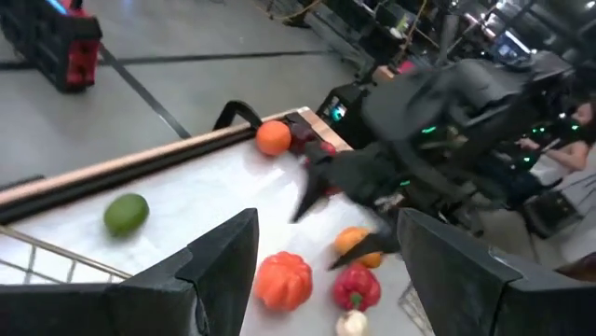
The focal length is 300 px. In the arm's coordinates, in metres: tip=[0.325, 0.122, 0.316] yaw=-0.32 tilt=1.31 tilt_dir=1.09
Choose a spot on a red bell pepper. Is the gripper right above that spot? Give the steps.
Red bell pepper: at (357, 287)
Spot straight below the gripper: below the image
Gap right in the image ≈ 0.248 m
Gap up in the image ≈ 0.186 m
Image right, in the arm's axes = (cos(yaw), sin(yaw)) = (cos(-0.32), sin(-0.32)) = (0.949, -0.315)
Image up, in the arm's axes = (-sin(yaw), cos(yaw)) = (0.315, 0.949)
Move = gap right × image right + gap up × image up = 0.248 × (0.949, -0.315) + 0.186 × (0.315, 0.949) = (0.294, 0.098) m
New position = tip + move = (0.325, 0.122) + (0.294, 0.098) = (0.619, 0.220) m
Length of the move = √(0.294² + 0.098²) = 0.310 m
Lined up (within 0.02 m)? 0.310 ≥ 0.02, so no
